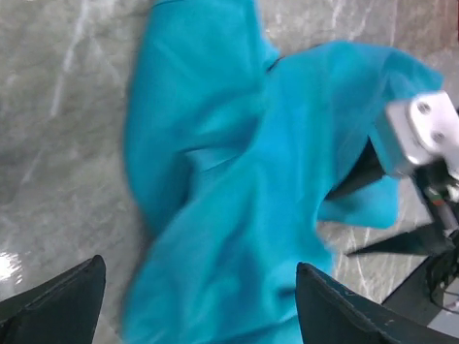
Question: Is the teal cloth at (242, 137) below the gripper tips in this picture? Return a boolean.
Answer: false

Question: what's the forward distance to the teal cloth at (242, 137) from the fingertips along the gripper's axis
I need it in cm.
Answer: 14.4 centimeters

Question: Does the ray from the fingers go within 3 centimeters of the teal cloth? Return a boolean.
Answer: false

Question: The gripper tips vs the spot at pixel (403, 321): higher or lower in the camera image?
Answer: higher

